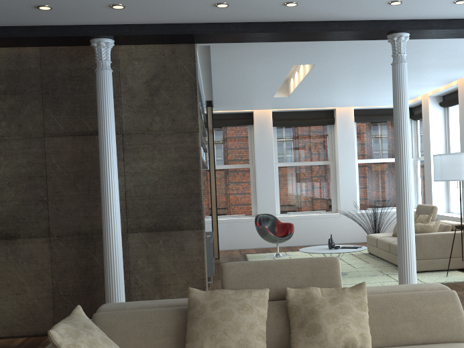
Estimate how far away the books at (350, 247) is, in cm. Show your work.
Endpoints: (340, 247), (364, 247)
True span ≈ 36.5 cm
Apparent span = 364 − 340 = 24 px
Focal length ≈ 590 px
Depth = focal length × true span / apparent span = 590 × 36.5 / 24 = 897.3 cm
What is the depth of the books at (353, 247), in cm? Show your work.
Endpoints: (340, 246), (362, 247)
True span ≈ 33.9 cm
Apparent span = √((362 − 340)² + (247 − 246)²) = 22 px
Depth = focal length × true span / apparent span = 590 × 33.9 / 22 = 909.1 cm
